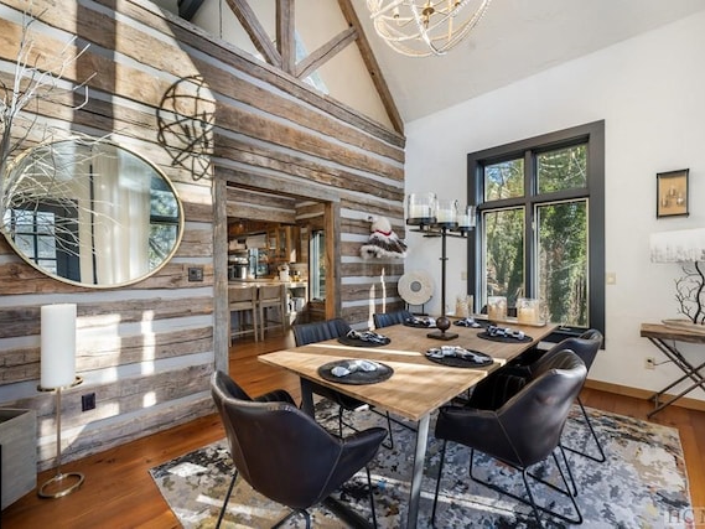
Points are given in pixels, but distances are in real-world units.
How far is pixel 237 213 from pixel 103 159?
4130mm

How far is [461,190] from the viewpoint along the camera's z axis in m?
4.46

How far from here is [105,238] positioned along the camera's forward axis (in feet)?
7.56

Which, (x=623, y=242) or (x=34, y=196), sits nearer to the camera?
(x=34, y=196)

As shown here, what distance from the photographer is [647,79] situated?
317 cm

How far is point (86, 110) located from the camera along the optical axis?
2232mm

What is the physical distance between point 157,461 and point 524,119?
4.93 meters

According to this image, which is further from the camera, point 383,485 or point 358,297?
point 358,297

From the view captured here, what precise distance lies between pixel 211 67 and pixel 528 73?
11.6ft

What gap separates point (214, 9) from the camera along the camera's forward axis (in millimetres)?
4814

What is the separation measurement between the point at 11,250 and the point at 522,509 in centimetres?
334

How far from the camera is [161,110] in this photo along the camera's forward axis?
260 centimetres

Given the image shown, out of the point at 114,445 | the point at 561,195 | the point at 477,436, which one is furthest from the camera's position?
the point at 561,195

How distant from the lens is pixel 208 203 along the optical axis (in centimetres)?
285

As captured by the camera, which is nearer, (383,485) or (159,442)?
(383,485)

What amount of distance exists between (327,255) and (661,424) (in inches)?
138

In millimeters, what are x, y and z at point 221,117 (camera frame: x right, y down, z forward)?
(-1195, -1339, 2915)

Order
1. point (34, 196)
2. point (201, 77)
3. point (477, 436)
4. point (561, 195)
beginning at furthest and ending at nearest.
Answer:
point (561, 195)
point (201, 77)
point (34, 196)
point (477, 436)

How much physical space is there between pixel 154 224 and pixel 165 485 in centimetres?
180

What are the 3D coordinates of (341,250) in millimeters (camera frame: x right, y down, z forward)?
(-147, -175, 4139)

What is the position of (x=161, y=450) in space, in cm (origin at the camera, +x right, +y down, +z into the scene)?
(-137, 133, 230)

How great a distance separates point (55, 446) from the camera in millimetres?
2087

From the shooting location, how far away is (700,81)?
2918mm
